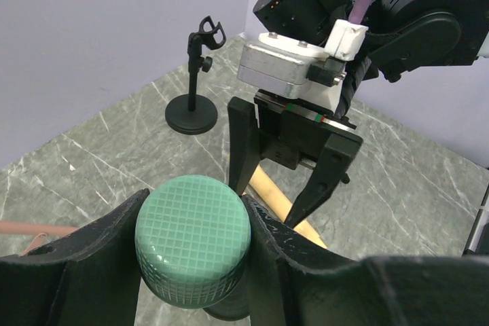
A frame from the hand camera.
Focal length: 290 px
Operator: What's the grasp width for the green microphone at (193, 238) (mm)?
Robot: 36 mm
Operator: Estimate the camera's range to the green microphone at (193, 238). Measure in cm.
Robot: 8.9 cm
